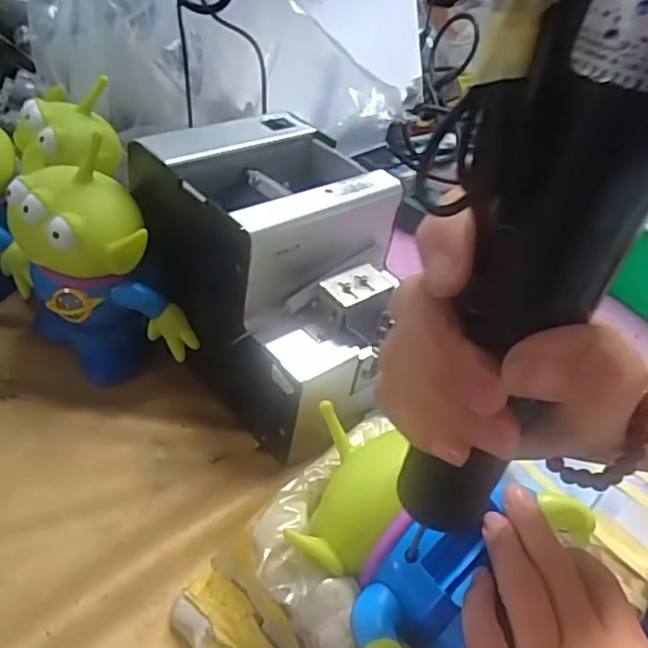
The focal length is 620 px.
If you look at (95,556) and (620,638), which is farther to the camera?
(95,556)

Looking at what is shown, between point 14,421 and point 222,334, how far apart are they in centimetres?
14.6

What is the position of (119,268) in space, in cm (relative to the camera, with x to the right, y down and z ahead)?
(-12.6, -3.4, 38.0)

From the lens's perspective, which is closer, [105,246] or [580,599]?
[580,599]

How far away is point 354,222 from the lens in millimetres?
388

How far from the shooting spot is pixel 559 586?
254 millimetres

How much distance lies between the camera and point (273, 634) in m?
0.288

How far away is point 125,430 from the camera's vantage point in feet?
1.291

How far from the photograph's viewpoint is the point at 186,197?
0.367 m

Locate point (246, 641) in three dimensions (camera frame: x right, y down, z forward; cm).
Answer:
(-3.7, 15.0, 28.8)

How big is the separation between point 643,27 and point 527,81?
2.3 cm

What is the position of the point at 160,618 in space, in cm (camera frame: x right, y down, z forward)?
(-8.3, 14.9, 30.7)

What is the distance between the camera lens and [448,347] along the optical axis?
17.6 centimetres

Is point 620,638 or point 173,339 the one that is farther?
point 173,339

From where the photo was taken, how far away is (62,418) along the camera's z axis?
397mm

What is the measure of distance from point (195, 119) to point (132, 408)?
0.299m

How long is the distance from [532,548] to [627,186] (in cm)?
17.8

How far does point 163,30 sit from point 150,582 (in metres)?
0.518

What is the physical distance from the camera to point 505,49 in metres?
0.137

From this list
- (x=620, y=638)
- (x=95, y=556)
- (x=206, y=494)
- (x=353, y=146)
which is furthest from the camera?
(x=353, y=146)

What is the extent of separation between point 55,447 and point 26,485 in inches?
1.16

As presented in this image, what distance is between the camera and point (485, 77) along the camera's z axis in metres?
0.140

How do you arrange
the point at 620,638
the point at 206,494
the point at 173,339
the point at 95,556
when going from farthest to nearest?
the point at 173,339 → the point at 206,494 → the point at 95,556 → the point at 620,638
